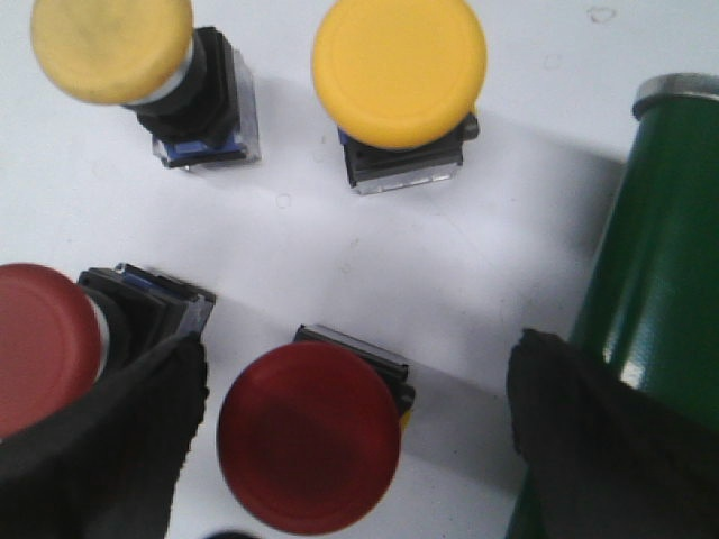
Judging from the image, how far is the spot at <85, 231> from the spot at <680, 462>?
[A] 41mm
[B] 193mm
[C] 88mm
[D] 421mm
B
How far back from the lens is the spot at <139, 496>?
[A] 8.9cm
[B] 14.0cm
A
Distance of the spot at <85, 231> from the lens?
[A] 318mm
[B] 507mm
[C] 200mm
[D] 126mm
C
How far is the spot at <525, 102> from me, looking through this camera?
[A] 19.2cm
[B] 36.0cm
A
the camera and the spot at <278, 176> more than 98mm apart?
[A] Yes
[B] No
A
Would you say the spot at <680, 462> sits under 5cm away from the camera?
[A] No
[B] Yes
A
